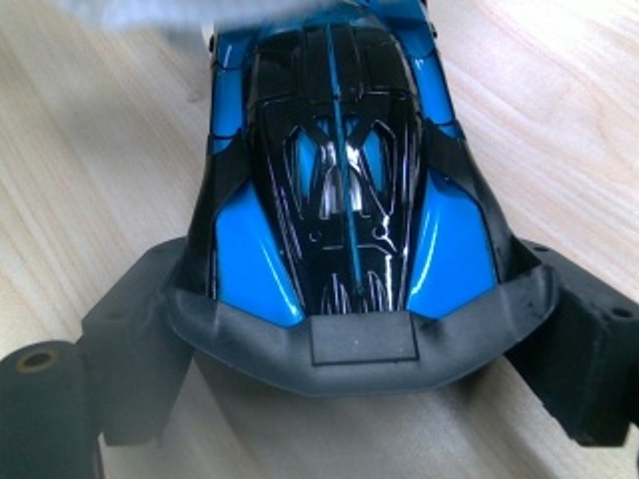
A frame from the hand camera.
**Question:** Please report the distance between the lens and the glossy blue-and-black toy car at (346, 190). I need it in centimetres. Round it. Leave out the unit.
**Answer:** 8

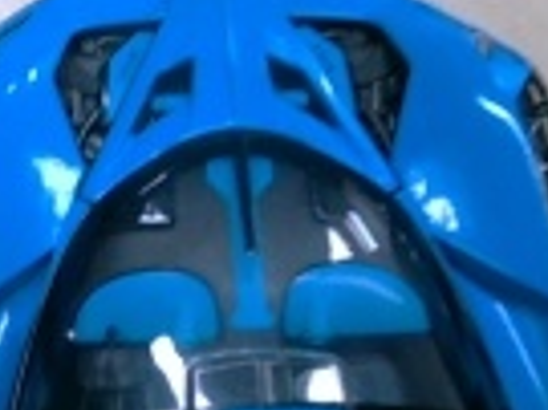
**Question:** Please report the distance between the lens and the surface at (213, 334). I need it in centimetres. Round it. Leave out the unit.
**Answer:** 7

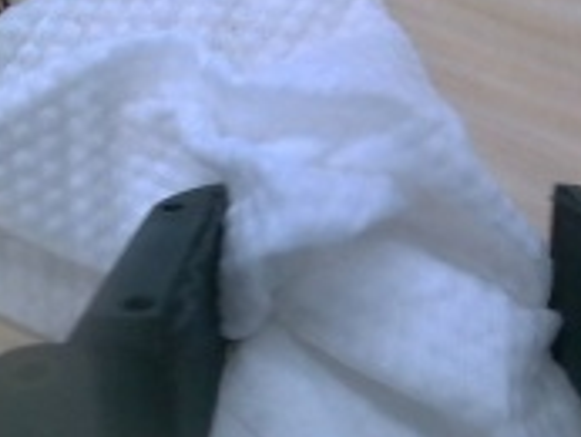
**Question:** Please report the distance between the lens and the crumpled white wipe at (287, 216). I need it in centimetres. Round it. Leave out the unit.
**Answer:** 9

